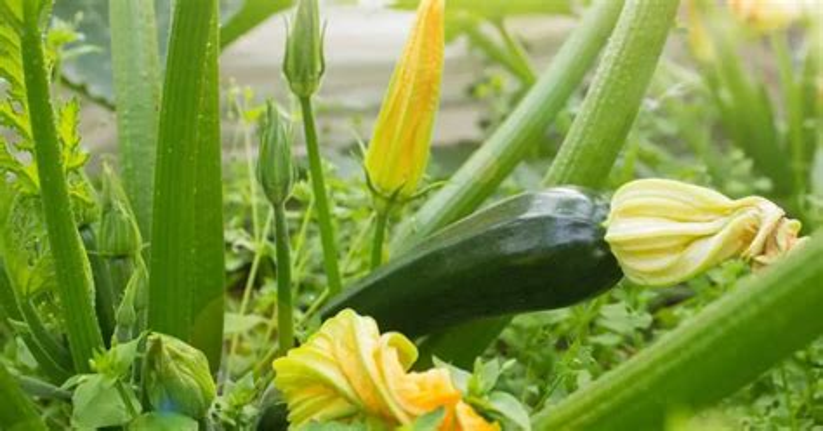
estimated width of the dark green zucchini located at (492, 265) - 5.5 centimeters
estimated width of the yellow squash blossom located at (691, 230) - 4.4 centimeters
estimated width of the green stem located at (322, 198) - 0.7 centimeters
